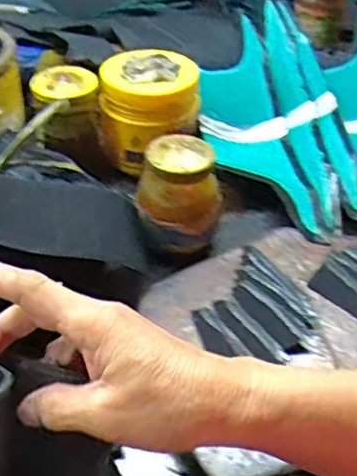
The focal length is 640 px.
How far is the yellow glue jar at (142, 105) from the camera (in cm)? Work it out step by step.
Endpoints: (138, 50), (138, 177)
True size ~ 12.4 cm
Size in pixels = 177 - 50 = 127 px
Distance = focal length * true size / size in pixels = 640 * 12.4 / 127 = 62.5 cm
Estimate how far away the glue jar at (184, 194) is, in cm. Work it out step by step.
Endpoints: (176, 133), (177, 255)
True size ~ 10.1 cm
Size in pixels = sqrt((177 - 176)**2 + (255 - 133)**2) = 122 px
Distance = focal length * true size / size in pixels = 640 * 10.1 / 122 = 53.0 cm
